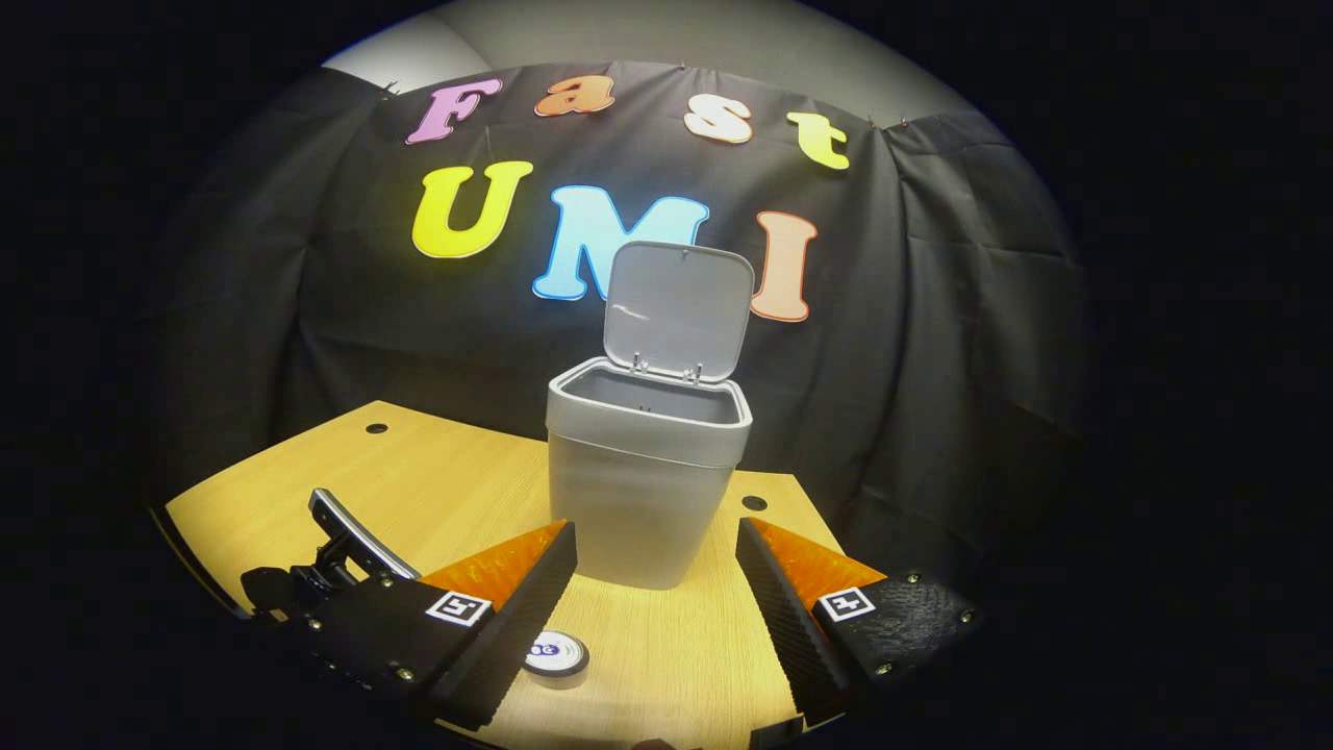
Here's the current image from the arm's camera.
Planning a pinch grasp on the lid at (682, 284): how wide is it?
(A) 0.19 meters
(B) 0.40 meters
(C) 0.09 meters
A
Give me the direct distance from the lid at (682, 284) to the grey bin at (608, 428).
(A) 0.25 meters
(B) 0.36 meters
A
Which has the larger depth value, the lid at (682, 284) or the grey bin?
(A) the lid
(B) the grey bin
A
